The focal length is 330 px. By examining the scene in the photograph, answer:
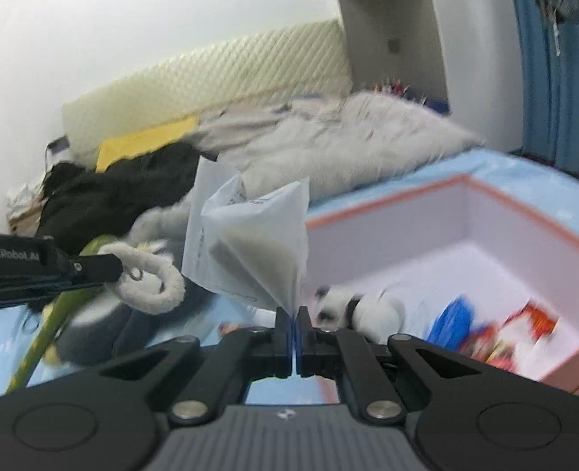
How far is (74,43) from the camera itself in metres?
1.50

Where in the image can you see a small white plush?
(365,305)

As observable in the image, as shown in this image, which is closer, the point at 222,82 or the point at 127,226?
the point at 127,226

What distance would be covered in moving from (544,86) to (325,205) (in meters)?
2.03

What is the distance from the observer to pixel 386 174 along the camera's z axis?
753mm

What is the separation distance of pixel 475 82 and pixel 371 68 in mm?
679

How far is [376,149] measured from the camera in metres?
0.82

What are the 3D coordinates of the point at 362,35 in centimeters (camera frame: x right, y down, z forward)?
(46.5, -127.7, 180.2)

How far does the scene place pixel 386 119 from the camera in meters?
1.06

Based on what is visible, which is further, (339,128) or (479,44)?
(479,44)

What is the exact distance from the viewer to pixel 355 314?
1.208 ft

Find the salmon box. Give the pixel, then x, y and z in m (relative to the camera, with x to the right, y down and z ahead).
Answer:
[524, 222], at (0.302, -0.016, 0.348)

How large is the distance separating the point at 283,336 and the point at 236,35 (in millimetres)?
2071

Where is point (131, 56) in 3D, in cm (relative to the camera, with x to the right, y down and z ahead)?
(-96.9, -109.7, 165.1)

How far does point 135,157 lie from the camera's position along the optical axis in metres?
1.10

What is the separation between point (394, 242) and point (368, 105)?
0.88 m

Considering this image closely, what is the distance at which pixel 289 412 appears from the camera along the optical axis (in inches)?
2.22

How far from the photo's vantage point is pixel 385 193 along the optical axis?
71.2cm

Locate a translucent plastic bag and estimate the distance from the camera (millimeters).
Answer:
(256,245), 141 millimeters

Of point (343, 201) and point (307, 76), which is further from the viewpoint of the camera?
point (307, 76)
